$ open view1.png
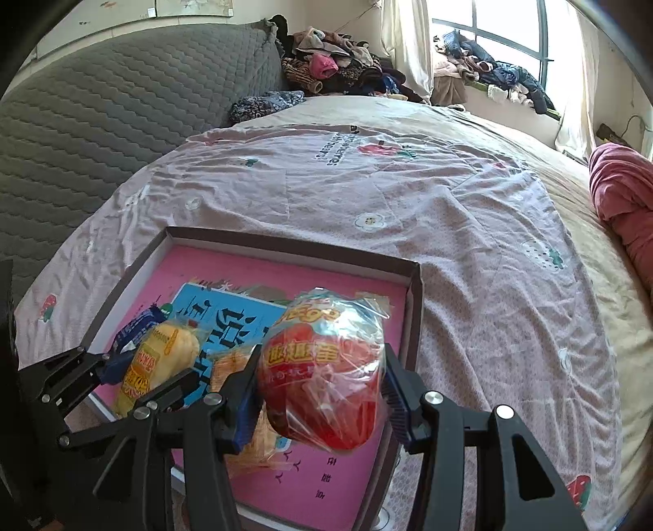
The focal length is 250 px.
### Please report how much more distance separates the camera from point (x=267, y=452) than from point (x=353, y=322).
1.3 inches farther.

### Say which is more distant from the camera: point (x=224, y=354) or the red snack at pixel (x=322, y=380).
Looks like point (x=224, y=354).

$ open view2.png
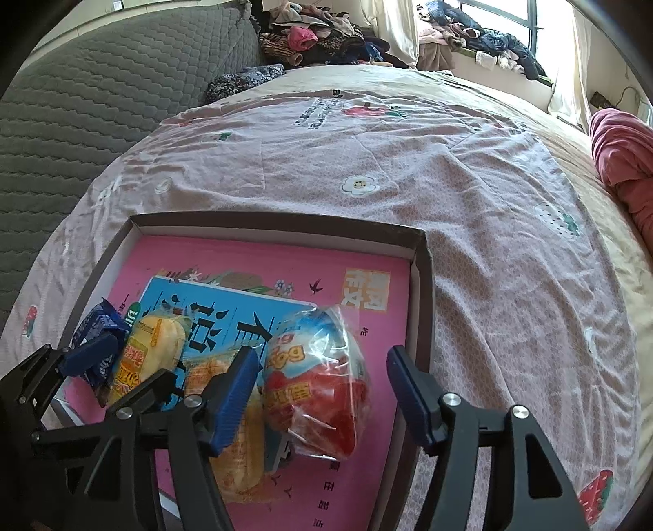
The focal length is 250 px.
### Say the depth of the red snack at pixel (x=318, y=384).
I'd estimate 3.7 inches.

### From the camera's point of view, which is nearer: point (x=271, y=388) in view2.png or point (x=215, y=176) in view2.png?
That would be point (x=271, y=388) in view2.png.

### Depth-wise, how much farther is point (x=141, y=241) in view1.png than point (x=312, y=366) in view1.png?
Roughly 9.2 inches farther from the camera.

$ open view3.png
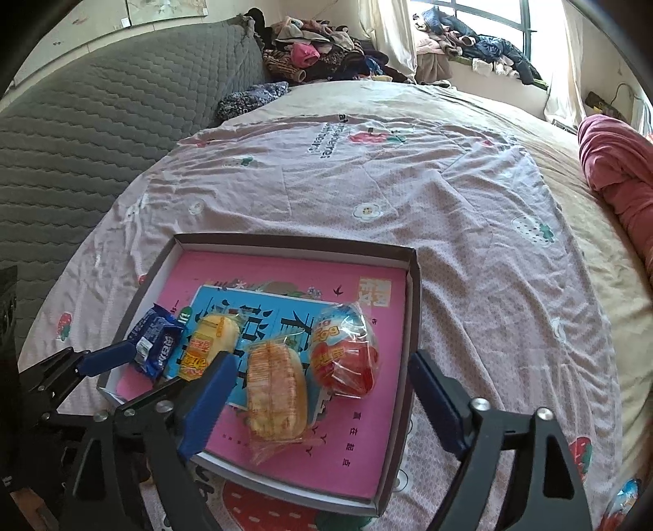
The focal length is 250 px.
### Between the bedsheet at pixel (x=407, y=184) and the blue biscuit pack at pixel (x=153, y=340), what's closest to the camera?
The blue biscuit pack is nearer the lens.

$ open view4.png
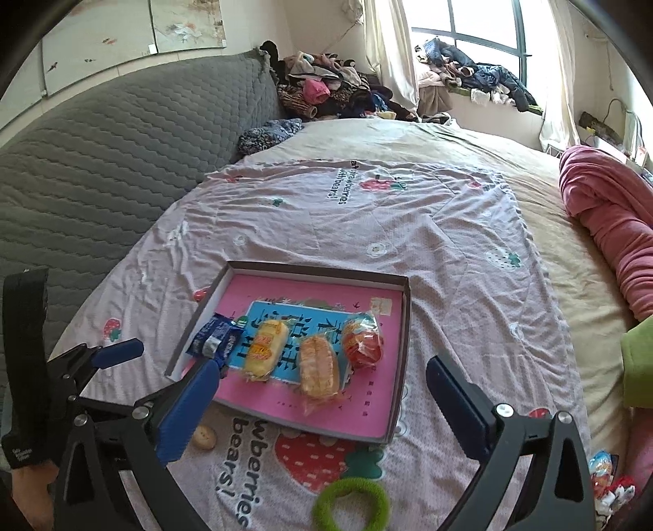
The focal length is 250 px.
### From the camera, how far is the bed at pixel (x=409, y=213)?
Maybe 18.9 inches.

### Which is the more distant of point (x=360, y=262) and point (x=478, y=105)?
It would be point (x=478, y=105).

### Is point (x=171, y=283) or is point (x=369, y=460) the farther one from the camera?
Point (x=171, y=283), it's more distant.

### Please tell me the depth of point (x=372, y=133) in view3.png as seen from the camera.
Roughly 18.1 inches.

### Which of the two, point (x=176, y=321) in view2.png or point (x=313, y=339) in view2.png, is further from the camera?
Point (x=176, y=321) in view2.png.

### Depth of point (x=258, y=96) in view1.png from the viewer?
I'd estimate 38.6 inches.

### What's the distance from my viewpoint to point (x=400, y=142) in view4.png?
Roughly 34.2 inches.

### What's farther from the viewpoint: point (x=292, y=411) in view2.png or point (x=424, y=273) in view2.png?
Point (x=424, y=273) in view2.png is further away.

